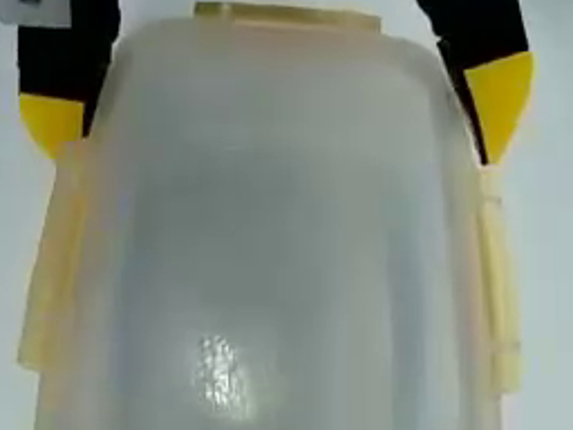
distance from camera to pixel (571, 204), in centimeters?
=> 22.1 cm.
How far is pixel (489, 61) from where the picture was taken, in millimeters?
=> Roughly 108 mm from the viewpoint.
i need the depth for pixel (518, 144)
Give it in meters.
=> Close to 0.234 m.
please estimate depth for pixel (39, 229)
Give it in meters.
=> It's 0.183 m away.
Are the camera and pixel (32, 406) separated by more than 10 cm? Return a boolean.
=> True
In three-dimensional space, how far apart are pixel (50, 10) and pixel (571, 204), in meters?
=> My estimate is 0.245 m.
